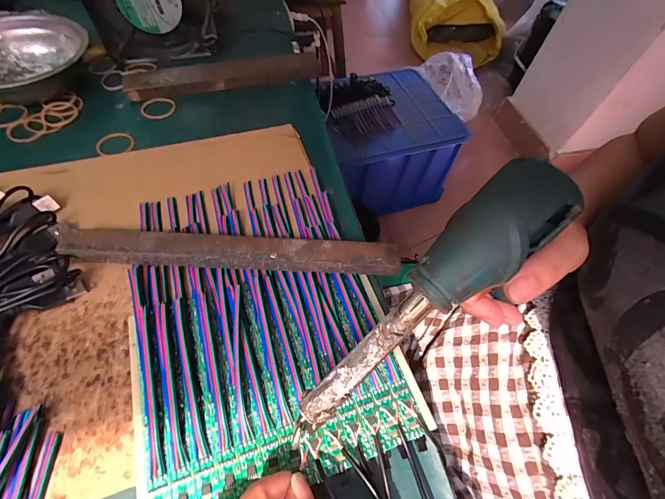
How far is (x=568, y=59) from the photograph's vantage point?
1216mm

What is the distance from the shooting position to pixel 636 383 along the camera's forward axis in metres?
0.16

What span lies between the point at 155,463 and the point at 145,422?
2.3 centimetres

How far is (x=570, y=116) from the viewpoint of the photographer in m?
1.30

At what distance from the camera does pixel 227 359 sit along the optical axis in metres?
0.21

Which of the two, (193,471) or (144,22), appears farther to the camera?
(144,22)

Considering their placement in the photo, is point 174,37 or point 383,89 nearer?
point 174,37

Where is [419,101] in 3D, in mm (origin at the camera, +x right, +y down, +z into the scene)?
(294, -501, 1099)

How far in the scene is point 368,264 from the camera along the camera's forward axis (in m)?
0.23

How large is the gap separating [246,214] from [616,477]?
305 mm

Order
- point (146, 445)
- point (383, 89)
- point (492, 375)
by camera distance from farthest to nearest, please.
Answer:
point (383, 89) → point (492, 375) → point (146, 445)

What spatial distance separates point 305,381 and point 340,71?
4.834 ft

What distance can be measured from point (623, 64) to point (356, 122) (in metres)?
0.99

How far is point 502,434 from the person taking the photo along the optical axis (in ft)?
0.83

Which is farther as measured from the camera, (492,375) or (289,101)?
(289,101)

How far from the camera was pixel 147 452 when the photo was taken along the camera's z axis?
7.09 inches

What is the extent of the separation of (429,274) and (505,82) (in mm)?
1924

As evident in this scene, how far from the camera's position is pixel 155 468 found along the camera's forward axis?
17.7 cm

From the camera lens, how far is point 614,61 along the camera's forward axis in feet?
3.76

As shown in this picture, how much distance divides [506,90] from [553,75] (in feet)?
1.32

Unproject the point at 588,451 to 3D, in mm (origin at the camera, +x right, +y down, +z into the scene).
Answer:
(169, 133, 214)

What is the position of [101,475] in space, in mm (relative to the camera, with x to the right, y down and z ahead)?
(-124, 121, 174)

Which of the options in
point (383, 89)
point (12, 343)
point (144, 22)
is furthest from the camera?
point (383, 89)
